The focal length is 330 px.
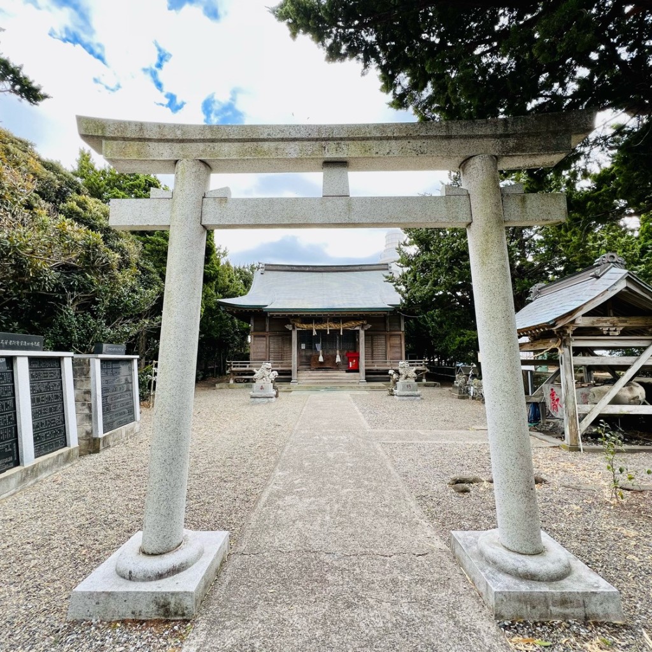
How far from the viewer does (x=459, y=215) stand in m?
2.55

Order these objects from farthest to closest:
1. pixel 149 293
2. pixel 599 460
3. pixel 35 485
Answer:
pixel 149 293, pixel 599 460, pixel 35 485

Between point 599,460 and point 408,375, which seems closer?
point 599,460

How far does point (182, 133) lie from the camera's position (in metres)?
2.53

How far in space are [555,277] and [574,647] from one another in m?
13.4

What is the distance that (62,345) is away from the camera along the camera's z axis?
29.0ft

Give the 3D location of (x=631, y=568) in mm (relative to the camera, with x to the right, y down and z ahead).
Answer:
(2321, 1842, 2488)

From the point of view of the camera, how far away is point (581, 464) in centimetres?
504

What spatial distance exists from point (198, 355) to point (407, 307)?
14.2m

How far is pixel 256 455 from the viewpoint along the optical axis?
5.55 m

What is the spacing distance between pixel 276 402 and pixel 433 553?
9762 millimetres

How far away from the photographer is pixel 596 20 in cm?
271

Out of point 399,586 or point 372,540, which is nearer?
point 399,586

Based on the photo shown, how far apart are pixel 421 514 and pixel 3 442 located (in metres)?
5.06

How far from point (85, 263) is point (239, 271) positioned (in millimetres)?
24806

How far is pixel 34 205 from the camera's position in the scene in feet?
29.3

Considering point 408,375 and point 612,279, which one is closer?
point 612,279

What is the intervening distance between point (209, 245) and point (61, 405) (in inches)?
454

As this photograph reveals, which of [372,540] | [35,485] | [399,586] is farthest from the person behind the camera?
[35,485]

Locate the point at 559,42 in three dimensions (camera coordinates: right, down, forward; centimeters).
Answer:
(192, -232, 268)

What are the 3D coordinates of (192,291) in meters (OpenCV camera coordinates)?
(-0.99, -0.25, 2.44)

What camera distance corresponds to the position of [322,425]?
7.62m

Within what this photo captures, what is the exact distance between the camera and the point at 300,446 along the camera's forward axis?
19.5ft
